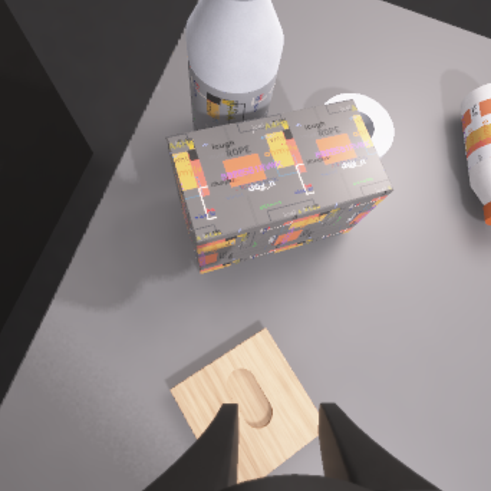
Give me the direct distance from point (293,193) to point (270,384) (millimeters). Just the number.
133

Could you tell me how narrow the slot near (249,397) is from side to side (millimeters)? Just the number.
20

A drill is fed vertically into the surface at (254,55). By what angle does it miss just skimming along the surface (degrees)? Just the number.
28

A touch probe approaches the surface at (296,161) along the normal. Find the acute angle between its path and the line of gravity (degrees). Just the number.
0

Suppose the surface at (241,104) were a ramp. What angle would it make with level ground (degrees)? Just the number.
90

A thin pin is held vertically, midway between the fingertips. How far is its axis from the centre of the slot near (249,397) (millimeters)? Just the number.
3

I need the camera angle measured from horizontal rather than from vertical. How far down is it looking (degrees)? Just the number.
72

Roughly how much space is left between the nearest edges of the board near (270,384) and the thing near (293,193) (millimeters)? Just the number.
53

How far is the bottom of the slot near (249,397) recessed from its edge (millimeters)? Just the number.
5

